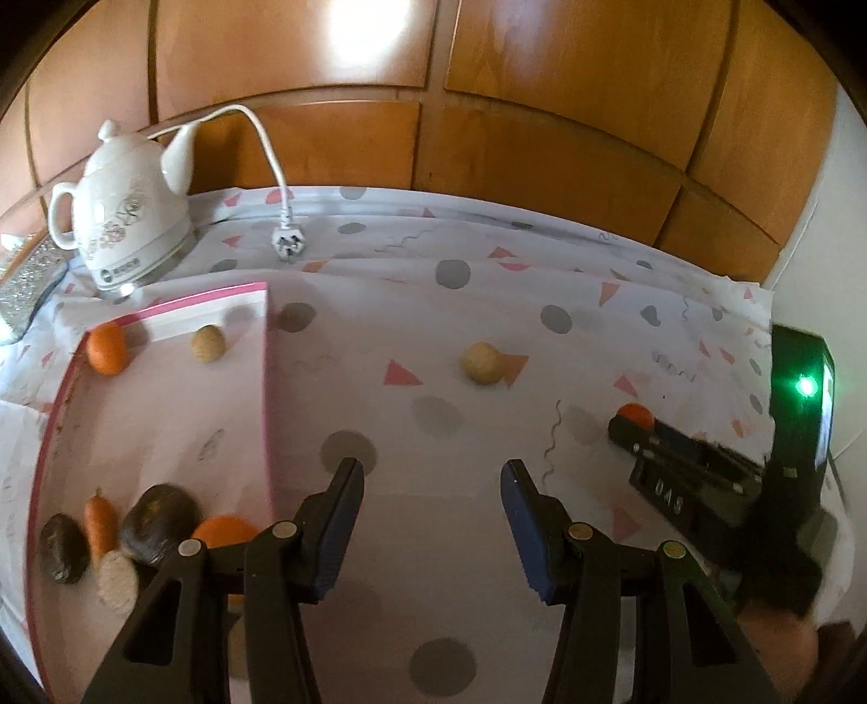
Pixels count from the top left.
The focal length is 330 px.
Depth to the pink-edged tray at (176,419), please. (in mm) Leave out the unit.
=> 163
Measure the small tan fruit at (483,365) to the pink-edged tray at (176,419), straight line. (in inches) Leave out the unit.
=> 7.9
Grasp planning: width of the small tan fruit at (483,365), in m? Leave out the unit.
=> 0.028
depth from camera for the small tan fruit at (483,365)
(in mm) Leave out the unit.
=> 211
